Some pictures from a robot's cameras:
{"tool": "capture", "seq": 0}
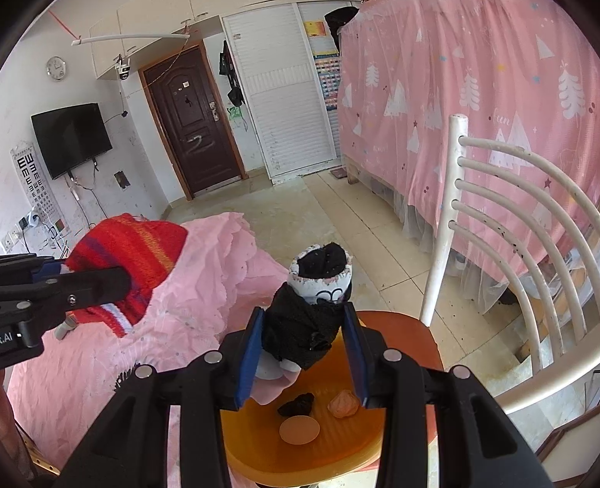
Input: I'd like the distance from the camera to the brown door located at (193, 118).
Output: 2511 millimetres
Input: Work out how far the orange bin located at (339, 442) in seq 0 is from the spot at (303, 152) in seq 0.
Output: 2558 millimetres
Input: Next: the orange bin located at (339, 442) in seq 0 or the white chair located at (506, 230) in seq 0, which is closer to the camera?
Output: the white chair
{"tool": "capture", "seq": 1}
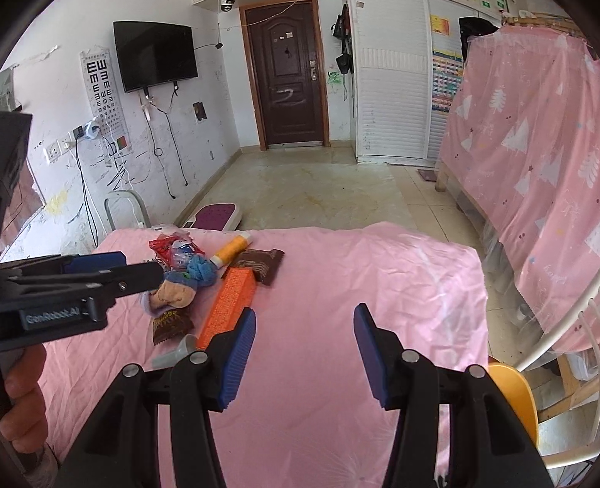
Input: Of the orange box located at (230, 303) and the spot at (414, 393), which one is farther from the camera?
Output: the orange box located at (230, 303)
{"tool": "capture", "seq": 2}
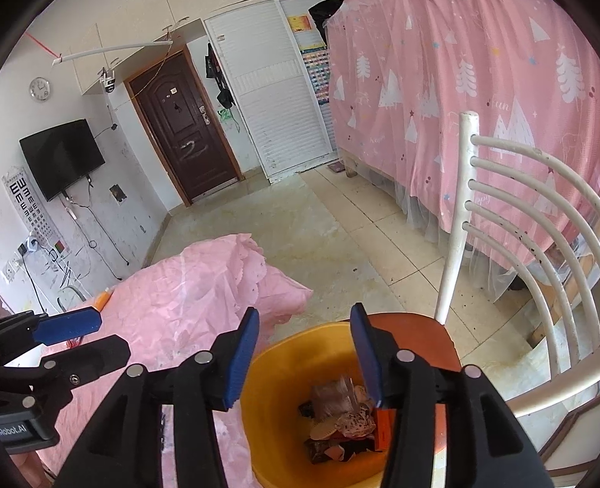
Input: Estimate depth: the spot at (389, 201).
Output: 1613 millimetres
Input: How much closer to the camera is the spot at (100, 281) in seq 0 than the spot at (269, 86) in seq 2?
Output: 1890 millimetres
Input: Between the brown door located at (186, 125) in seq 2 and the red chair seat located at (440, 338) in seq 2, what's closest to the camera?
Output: the red chair seat
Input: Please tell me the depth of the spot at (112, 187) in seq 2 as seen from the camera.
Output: 1775 millimetres
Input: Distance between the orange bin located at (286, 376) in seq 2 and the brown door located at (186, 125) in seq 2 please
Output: 3099 millimetres
